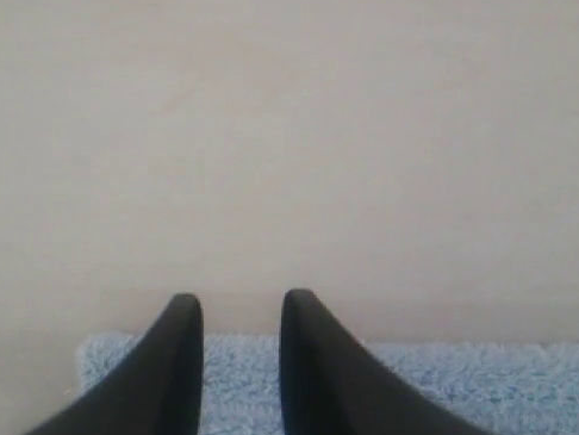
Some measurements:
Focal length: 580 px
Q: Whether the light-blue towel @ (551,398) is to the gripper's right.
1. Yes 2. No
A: 1. Yes
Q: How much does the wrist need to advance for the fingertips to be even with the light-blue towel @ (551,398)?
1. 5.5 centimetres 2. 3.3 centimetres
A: 2. 3.3 centimetres
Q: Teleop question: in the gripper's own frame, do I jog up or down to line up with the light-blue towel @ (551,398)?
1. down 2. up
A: 1. down
